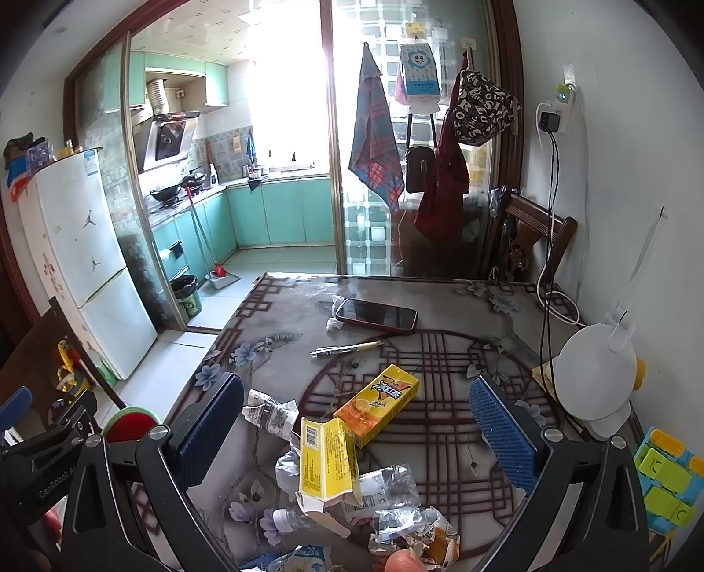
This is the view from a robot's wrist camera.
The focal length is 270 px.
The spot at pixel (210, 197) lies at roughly 88 inches from the camera.
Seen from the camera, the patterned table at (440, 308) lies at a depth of 24 inches.
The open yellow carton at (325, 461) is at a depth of 10 inches.
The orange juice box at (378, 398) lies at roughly 15 inches from the camera.
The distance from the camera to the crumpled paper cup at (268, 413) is 14 inches.
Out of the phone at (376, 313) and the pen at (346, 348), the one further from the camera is the phone.
